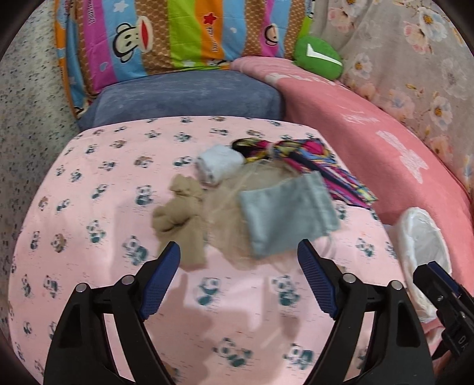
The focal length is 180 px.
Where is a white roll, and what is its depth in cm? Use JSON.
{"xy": [217, 164], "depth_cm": 22.8}
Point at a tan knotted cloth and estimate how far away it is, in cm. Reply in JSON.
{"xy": [180, 219], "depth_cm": 18.6}
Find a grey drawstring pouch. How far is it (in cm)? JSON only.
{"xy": [286, 213], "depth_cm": 18.4}
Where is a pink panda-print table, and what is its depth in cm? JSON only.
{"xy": [88, 224], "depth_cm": 18.8}
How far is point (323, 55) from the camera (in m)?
0.840
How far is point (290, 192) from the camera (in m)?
0.190
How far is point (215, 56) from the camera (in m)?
0.748
